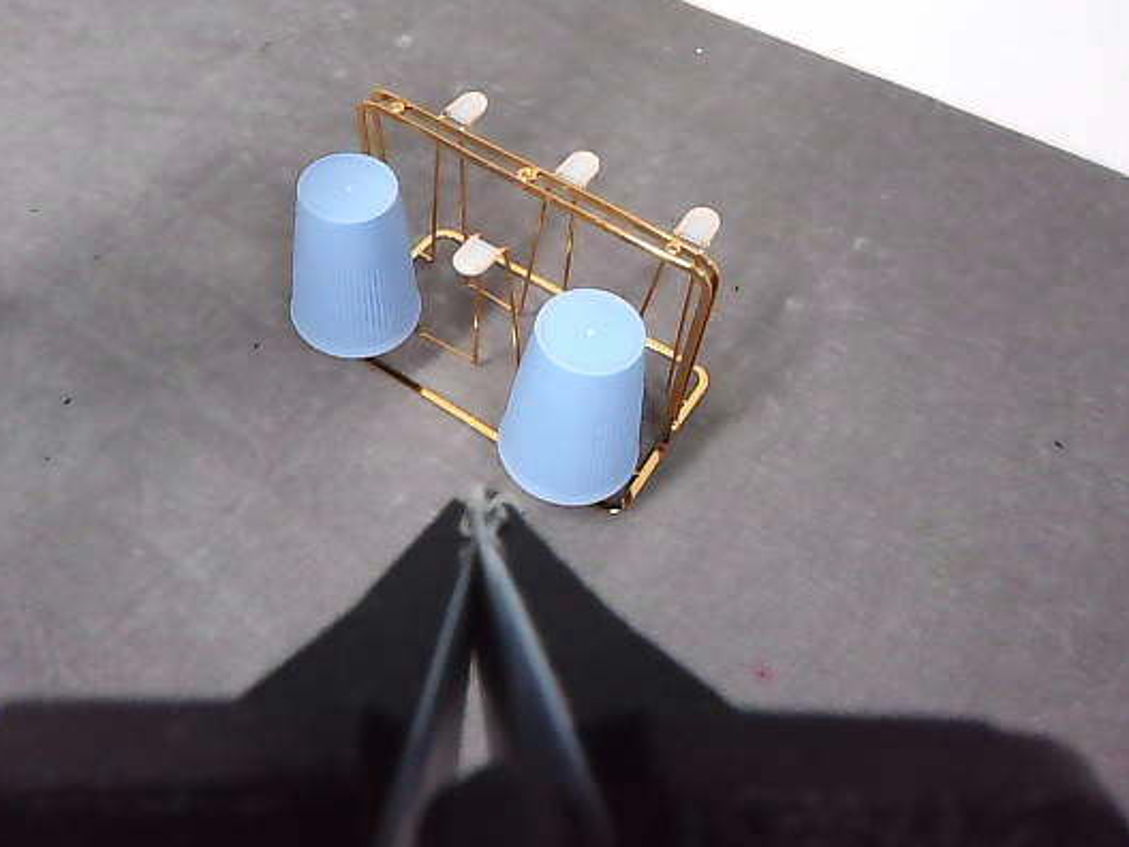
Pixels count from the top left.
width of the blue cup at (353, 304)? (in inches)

2.6

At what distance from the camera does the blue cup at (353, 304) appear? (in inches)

21.8

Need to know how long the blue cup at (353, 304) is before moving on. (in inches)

4.8

